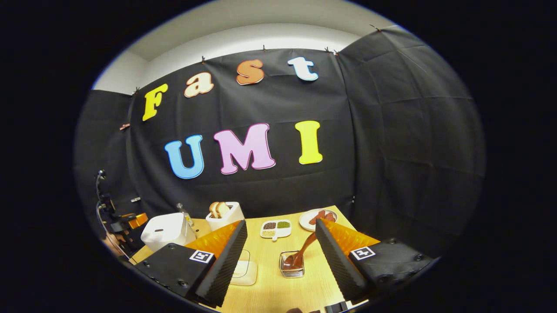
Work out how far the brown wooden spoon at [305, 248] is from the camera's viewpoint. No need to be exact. ~13 inches.
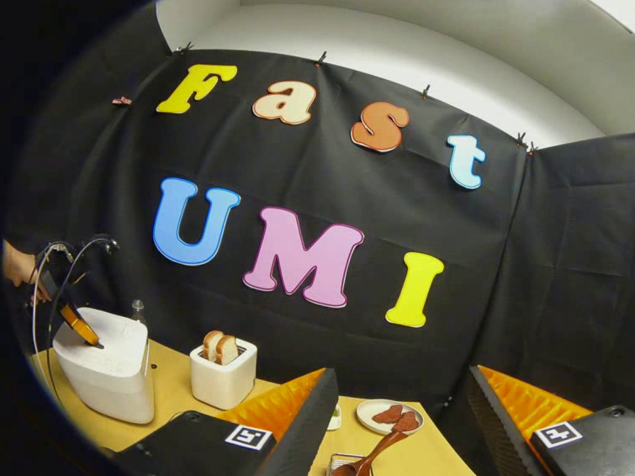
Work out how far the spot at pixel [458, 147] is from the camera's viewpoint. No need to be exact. ~40 inches.
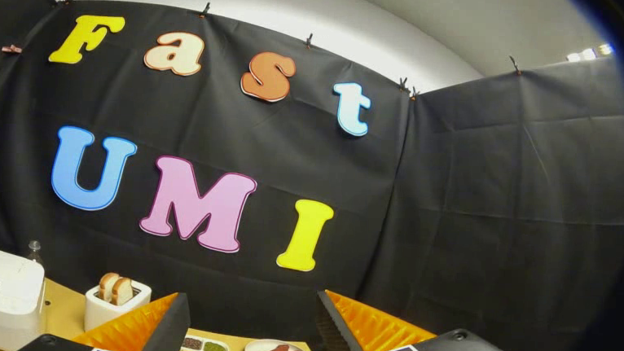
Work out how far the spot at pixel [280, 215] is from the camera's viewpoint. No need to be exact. ~37 inches.
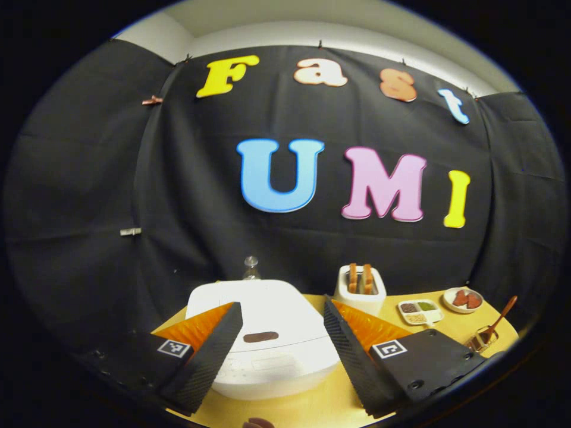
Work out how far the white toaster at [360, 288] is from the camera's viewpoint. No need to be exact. ~17 inches.
